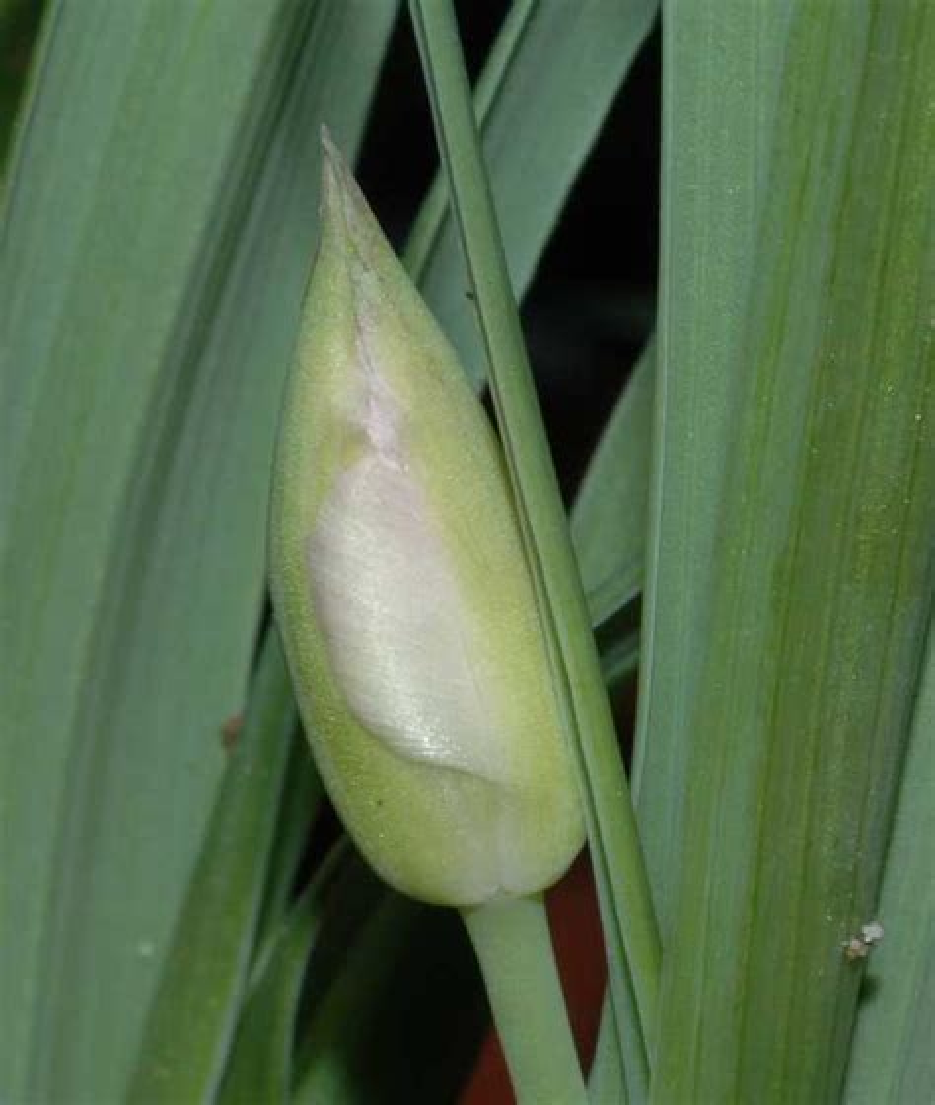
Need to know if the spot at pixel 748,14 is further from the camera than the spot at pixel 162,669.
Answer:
no
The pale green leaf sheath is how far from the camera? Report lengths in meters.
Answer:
Roughly 0.164 metres.
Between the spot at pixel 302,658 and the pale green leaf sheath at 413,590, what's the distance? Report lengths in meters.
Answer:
I get 0.008 metres.
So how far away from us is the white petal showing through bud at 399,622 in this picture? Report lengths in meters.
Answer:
Depth: 0.164 metres.
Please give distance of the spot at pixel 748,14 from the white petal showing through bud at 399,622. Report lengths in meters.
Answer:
About 0.042 metres.
